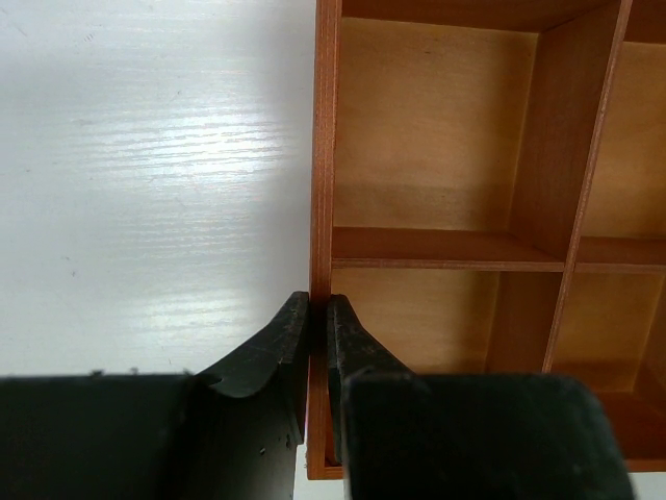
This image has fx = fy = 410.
distance camera to point <289, 231> = 17.6 centimeters
distance camera to point <321, 281> = 12.9 centimeters
distance camera to point <125, 167> = 16.3 centimeters
distance camera to point <394, 29> = 15.2 centimeters
distance camera to point <309, 179> = 17.0 centimeters
distance camera to point <59, 48> = 14.8 centimeters
